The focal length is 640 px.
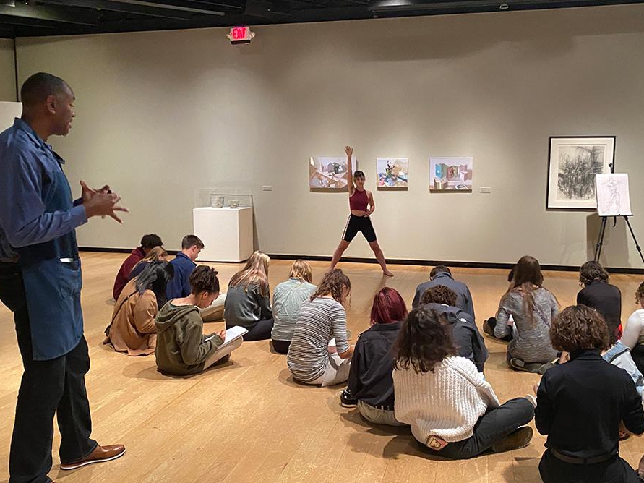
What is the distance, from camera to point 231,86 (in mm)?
11626

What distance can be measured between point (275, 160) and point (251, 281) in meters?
5.72

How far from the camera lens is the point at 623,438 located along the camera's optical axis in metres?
3.92

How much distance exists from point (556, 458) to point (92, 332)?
4.88 metres

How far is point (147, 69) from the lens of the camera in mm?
11995

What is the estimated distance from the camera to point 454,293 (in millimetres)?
4762

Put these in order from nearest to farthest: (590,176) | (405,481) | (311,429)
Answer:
(405,481) → (311,429) → (590,176)

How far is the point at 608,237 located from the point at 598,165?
1.16 meters

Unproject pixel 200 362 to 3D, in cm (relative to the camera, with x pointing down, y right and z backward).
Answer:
(97, -97, -510)

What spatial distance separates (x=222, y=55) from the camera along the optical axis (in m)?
11.6

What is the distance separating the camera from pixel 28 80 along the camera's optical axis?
2.95m

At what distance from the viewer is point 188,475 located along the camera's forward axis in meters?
3.45

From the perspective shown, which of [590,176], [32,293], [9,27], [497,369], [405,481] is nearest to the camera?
[32,293]

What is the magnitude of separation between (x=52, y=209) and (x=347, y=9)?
8997 millimetres

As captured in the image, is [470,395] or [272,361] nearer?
[470,395]

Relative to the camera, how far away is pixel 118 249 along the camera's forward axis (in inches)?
495

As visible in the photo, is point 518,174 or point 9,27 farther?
point 9,27

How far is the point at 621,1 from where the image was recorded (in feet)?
32.0

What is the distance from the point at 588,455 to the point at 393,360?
44.6 inches

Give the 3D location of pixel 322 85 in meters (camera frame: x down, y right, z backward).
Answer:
(-2.72, 0.01, -11.16)

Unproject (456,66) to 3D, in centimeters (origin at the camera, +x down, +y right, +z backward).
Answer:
(-288, 222, -1055)

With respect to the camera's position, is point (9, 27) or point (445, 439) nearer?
point (445, 439)

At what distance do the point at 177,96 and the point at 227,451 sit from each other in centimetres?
930
